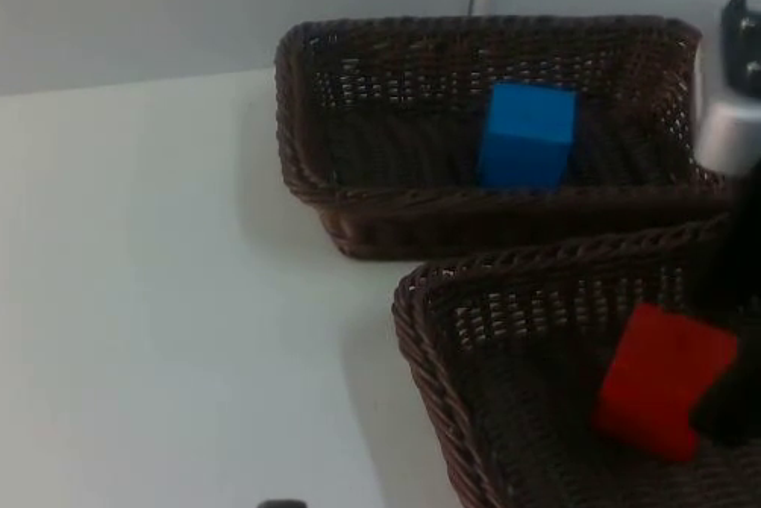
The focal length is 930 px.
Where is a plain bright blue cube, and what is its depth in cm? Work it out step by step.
Pixel: (528, 135)
Edges: (482, 133), (572, 143)
Span in pixels = sqrt((572 - 482)^2 + (143 - 133)^2) = 91 px
Physical span ≈ 5.2 cm
Depth = focal length * physical span / span in pixels = 930 * 5.2 / 91 = 53.1 cm
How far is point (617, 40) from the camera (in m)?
0.639
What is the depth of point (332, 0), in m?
0.694
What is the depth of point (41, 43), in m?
0.671
